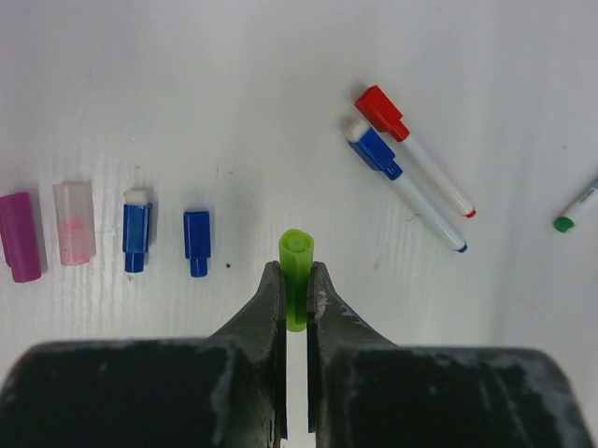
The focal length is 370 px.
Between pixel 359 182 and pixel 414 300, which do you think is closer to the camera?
pixel 359 182

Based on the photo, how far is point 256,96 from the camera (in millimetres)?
191

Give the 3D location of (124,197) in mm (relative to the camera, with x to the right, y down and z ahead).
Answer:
(-87, -12, 174)

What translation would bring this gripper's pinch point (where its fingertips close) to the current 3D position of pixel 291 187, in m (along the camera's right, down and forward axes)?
(-0.005, -0.039, 0.055)

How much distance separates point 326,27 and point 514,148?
5.80 inches

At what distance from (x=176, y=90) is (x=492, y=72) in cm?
19.0

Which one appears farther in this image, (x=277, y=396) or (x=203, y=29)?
(x=203, y=29)

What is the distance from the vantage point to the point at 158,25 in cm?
17.3

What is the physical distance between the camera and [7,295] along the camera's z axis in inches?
6.87

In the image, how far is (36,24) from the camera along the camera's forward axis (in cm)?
16.0

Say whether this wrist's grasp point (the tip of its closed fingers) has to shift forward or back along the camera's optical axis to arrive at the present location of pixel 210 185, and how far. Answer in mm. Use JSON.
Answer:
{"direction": "forward", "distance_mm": 43}

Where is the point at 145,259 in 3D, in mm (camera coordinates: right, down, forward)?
(-83, 19, 189)

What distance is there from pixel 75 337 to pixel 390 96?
0.215 meters

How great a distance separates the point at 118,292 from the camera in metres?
0.188

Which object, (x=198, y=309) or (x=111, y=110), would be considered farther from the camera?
(x=198, y=309)

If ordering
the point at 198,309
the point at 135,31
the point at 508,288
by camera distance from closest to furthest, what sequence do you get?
1. the point at 135,31
2. the point at 198,309
3. the point at 508,288

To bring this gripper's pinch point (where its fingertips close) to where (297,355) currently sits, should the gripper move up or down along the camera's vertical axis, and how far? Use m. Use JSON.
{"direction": "down", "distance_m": 0.062}

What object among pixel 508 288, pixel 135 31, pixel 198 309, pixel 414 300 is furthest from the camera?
pixel 508 288

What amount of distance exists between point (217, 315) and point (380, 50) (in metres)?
0.176

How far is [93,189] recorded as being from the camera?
0.177 m

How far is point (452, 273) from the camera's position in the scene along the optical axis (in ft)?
0.801

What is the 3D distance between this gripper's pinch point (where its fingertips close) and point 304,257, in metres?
0.024

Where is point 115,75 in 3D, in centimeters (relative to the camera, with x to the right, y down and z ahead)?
(-9.0, -7.1, 17.2)

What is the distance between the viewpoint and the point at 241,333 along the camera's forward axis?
0.261 ft

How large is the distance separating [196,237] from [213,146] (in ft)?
0.158

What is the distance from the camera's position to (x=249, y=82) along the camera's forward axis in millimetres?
189

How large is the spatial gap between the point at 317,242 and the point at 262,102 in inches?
3.29
